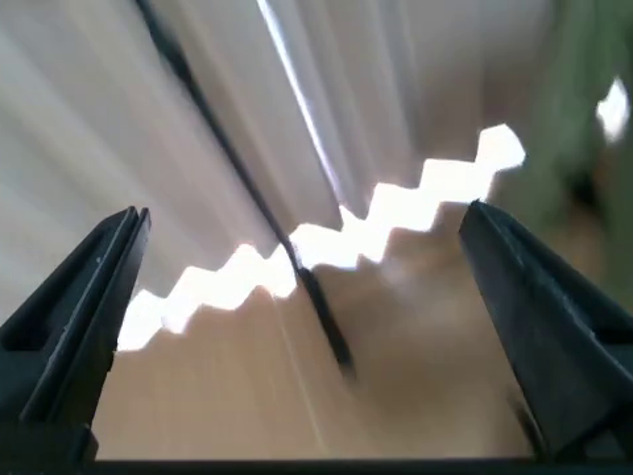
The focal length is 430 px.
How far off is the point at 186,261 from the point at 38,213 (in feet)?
1.385

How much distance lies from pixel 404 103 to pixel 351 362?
2.175 ft

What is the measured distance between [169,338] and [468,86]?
111.6 cm

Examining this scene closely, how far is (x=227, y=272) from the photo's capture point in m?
1.332

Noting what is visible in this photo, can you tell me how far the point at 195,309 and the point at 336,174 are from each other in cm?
64.3

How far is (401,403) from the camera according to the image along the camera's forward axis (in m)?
1.068

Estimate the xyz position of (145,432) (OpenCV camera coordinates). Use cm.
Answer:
(-49.4, 56.3, 121.0)

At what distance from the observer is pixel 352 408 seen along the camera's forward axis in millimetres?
1091

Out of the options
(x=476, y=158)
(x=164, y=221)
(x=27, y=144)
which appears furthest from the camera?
(x=476, y=158)

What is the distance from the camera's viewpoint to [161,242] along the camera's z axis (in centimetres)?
113.2

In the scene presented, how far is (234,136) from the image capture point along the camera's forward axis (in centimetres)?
98.1

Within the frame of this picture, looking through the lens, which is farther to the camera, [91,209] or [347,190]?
[347,190]

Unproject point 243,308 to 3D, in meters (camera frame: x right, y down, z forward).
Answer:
(-0.229, 0.218, 1.335)

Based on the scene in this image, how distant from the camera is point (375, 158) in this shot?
1.194 metres

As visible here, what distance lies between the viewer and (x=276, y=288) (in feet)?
4.391

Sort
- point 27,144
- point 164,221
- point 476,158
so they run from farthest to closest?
point 476,158, point 164,221, point 27,144

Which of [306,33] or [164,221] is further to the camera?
[164,221]

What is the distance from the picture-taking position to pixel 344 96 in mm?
990

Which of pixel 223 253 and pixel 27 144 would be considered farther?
pixel 223 253

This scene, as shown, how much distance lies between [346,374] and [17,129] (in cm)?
92.7

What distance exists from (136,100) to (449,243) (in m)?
0.875

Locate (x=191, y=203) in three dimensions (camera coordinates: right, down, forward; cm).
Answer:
(-31.4, -8.5, 106.9)

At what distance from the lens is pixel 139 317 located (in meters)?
1.342
